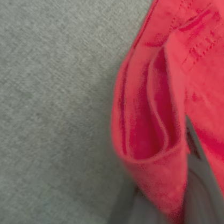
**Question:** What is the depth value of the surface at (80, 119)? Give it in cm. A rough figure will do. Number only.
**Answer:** 11

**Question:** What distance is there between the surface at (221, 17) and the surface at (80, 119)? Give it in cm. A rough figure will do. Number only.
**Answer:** 10

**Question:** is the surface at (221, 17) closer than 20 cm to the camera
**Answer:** Yes.

